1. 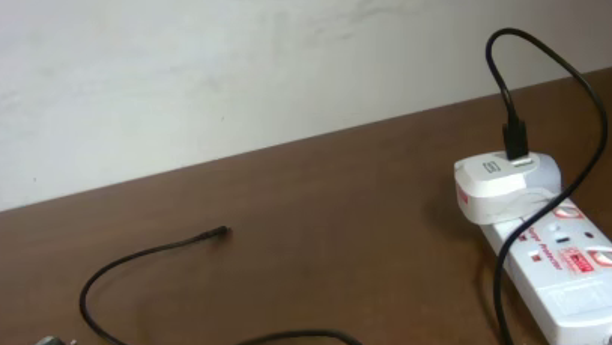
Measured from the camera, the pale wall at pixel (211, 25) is 564 mm away.
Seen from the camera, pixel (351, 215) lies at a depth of 451 mm.
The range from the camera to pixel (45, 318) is 421 mm.
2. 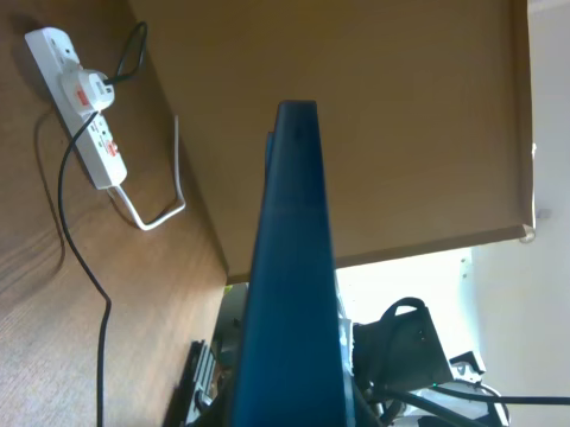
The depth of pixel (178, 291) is 715 mm.
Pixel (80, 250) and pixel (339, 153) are 589 mm apart.
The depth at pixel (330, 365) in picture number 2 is 61 mm.
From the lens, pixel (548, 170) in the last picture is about 2643 mm away.
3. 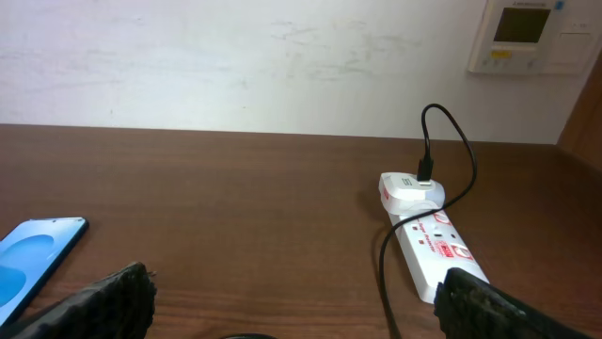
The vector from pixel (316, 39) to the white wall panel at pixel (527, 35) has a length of 366 mm.
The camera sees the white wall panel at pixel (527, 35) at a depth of 526 mm.
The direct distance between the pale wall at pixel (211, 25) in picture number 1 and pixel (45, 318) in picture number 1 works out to 349 mm.
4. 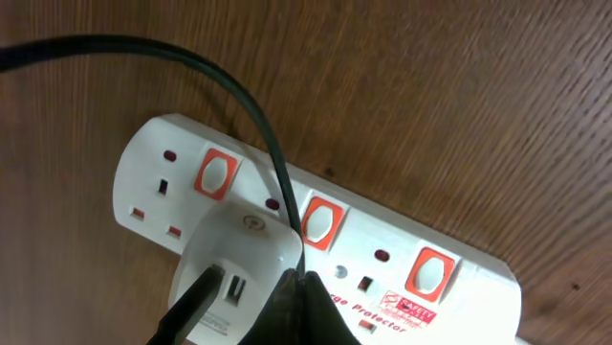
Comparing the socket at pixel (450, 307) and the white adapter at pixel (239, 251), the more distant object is the socket.
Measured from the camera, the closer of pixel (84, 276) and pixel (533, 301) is pixel (533, 301).
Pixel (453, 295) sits 139 mm from the camera.
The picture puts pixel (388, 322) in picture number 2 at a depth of 294 mm.
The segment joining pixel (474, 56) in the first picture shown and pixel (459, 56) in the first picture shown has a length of 19 mm.
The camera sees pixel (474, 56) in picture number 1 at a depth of 594 mm.
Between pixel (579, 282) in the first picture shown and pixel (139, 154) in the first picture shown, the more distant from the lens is pixel (139, 154) in the first picture shown.
